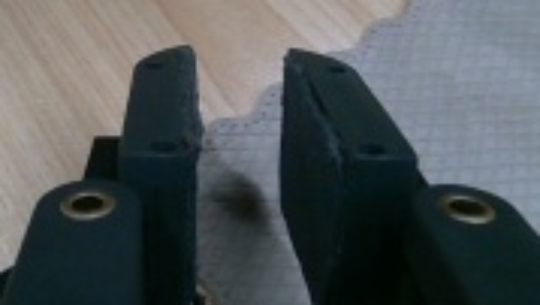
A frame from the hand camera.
**Question:** Which is farther out, the surface at [85, 243] or the cloth seen at [526, 119]?
(1) the cloth seen at [526, 119] (2) the surface at [85, 243]
**Answer:** 1

**Question:** The surface at [532, 252] and the surface at [95, 110]: which is further from the camera?
(1) the surface at [532, 252] (2) the surface at [95, 110]
**Answer:** 2

**Question:** I'd like to know how much farther the surface at [457, 55] is than the surface at [309, 215] from where the camera is.
(1) 235 millimeters (2) 114 millimeters (3) 56 millimeters
**Answer:** 3

**Question:** From this vantage point, how far off is the surface at [441, 119]?
(1) 272 millimeters (2) 545 millimeters (3) 135 millimeters (4) 67 millimeters
**Answer:** 3

**Question:** Where along the depth axis is the surface at [484, 179], counting from the camera?
(1) 74 millimeters (2) 131 millimeters
**Answer:** 2

**Question:** need distance the surface at [457, 55] to the cloth seen at [526, 119]
**Answer:** 19 millimeters

